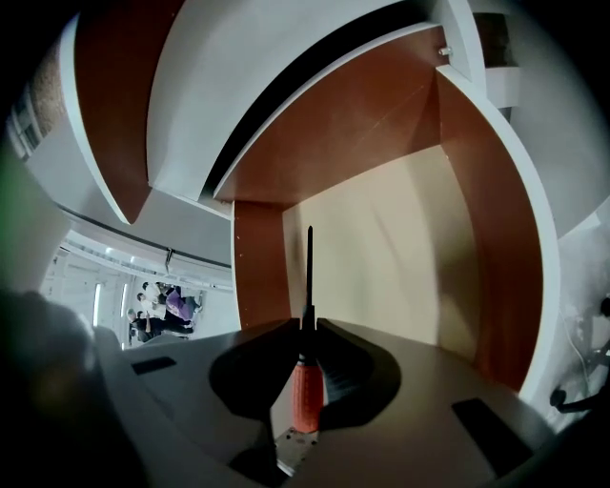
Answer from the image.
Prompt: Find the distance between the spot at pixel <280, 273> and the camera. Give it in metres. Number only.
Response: 0.214

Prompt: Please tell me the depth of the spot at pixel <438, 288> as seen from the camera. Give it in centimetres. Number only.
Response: 10.2

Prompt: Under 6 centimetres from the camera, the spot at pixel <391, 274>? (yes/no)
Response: No.

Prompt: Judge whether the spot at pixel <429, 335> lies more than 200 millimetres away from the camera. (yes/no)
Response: No.

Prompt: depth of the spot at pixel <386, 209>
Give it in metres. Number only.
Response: 0.137

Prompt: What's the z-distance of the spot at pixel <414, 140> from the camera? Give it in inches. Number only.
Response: 4.2

